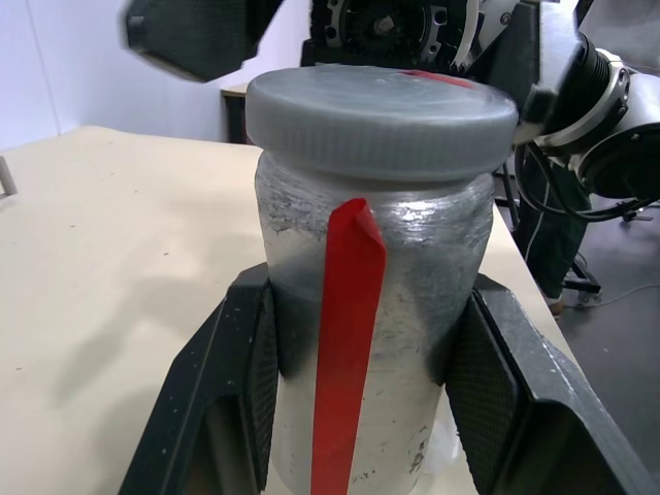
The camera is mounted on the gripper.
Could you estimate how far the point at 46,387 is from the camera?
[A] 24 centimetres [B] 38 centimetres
[A] 24 centimetres
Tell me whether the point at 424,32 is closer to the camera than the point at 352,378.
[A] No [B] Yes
[A] No
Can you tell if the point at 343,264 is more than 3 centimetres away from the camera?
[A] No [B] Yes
[B] Yes
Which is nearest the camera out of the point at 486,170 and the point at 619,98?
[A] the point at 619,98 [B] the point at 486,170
[B] the point at 486,170
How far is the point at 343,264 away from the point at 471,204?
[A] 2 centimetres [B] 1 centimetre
[A] 2 centimetres
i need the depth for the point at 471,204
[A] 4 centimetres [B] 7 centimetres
[B] 7 centimetres
